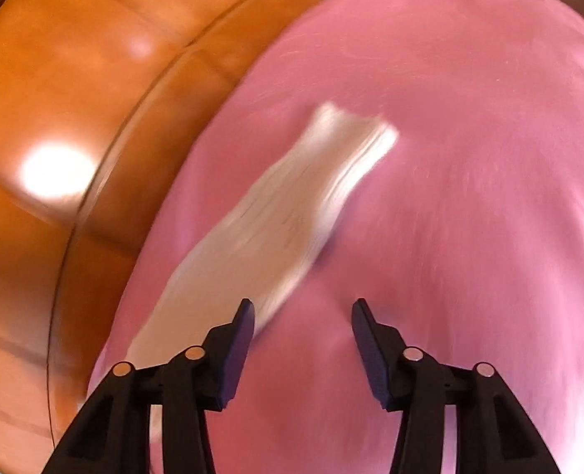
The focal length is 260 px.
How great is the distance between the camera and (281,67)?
30.3 cm

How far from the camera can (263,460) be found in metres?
0.123

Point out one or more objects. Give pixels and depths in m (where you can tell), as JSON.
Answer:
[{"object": "white sleeve", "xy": [283, 214]}, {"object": "pink bedspread", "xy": [466, 214], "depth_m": 0.114}]

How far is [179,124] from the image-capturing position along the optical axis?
400mm

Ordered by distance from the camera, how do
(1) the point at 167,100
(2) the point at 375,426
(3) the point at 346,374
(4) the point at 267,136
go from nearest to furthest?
(2) the point at 375,426, (3) the point at 346,374, (4) the point at 267,136, (1) the point at 167,100

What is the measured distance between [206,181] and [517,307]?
1.019 feet

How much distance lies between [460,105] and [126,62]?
0.470 meters

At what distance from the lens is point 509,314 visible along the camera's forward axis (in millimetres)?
84

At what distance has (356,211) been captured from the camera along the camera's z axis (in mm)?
163

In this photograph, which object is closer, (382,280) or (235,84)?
(382,280)

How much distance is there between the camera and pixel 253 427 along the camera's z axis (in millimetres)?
140

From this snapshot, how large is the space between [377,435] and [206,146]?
37.6 centimetres

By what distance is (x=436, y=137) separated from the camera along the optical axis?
140 mm

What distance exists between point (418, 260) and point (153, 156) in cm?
44.4

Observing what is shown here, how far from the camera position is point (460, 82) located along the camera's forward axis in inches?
5.41

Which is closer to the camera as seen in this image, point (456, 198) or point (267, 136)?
point (456, 198)

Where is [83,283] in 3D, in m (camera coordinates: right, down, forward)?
(-0.416, 0.088, 0.380)

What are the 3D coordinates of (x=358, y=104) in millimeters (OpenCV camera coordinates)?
(55, -112, 190)
